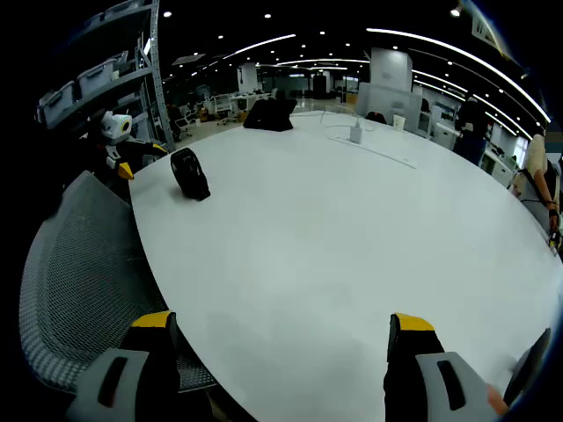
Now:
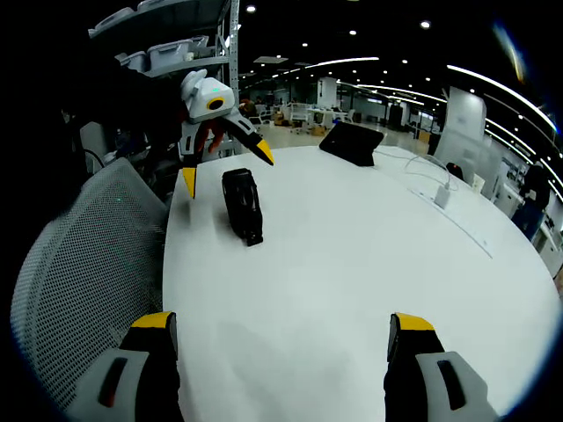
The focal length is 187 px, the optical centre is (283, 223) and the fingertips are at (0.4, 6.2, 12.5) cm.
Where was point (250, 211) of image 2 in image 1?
[196, 176]
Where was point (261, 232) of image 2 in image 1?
[208, 189]
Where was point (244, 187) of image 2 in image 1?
[188, 158]
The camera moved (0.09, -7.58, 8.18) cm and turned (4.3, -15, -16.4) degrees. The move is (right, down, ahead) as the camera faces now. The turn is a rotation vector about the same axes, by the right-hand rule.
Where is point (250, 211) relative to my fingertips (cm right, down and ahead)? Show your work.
Same point in image 1: (196, 176)
Lens distortion: too large to triangulate
Estimated depth ≈ 25.2 cm
Right of the camera = (x − centre x) × depth / focal length = (250 − 283) × 25.2 / 187 = -4.4 cm
Down from the camera = (y − centre y) × depth / focal length = (211 − 223) × 25.2 / 187 = -1.6 cm
Offset = (right, down, depth) − fingertips = (-4.4, -1.6, 25.2) − (0.4, 6.2, 12.5) = (-4.8, -7.8, 12.7) cm
Is that point where the fingertips would close? no
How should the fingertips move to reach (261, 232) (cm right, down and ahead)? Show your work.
Same point in image 1: (208, 189)
Lens distortion: too large to triangulate
Estimated depth ≈ 26.4 cm
Right of the camera = (x − centre x) × depth / focal length = (261 − 283) × 26.4 / 187 = -3.1 cm
Down from the camera = (y − centre y) × depth / focal length = (232 − 223) × 26.4 / 187 = 1.3 cm
Offset = (right, down, depth) − fingertips = (-3.1, 1.3, 26.4) − (0.4, 6.2, 12.5) = (-3.5, -4.9, 13.9) cm
Is that point where the fingertips would close? no
